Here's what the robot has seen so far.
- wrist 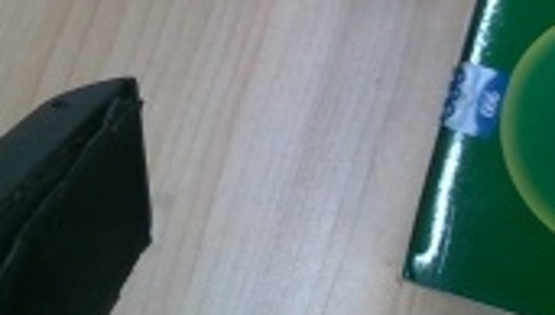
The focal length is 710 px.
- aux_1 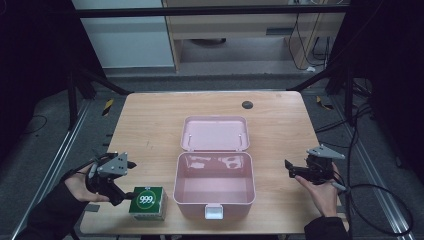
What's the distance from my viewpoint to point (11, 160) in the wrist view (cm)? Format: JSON {"answer_cm": 7.8}
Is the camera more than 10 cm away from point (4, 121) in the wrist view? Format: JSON {"answer": true}
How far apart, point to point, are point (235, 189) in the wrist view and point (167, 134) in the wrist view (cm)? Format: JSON {"answer_cm": 3.0}
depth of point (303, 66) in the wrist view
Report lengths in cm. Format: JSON {"answer_cm": 23.4}
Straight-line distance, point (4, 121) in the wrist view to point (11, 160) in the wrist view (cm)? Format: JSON {"answer_cm": 19.2}
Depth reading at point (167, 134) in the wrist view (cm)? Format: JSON {"answer_cm": 24.2}
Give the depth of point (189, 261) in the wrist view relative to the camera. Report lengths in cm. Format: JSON {"answer_cm": 23.5}
